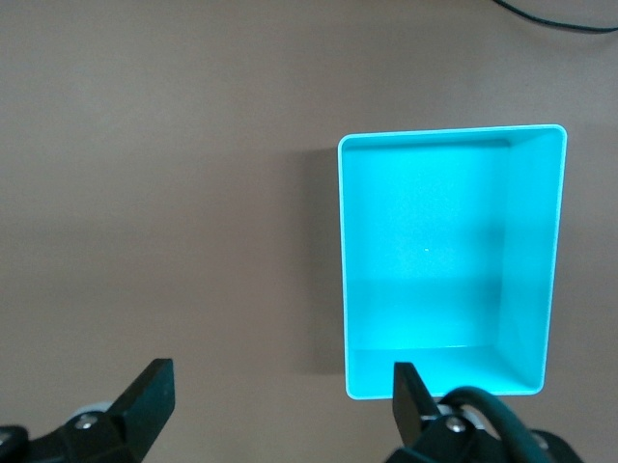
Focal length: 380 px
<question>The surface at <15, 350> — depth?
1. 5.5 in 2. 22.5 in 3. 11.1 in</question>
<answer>2</answer>
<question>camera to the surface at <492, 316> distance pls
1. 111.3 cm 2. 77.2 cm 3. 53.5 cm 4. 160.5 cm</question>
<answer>3</answer>
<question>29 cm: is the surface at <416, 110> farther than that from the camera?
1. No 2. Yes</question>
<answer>2</answer>
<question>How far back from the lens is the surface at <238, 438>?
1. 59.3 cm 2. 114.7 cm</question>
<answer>1</answer>
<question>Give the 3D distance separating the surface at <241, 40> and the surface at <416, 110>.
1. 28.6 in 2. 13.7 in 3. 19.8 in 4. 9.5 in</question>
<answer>4</answer>
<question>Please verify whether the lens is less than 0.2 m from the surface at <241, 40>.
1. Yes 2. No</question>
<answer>2</answer>
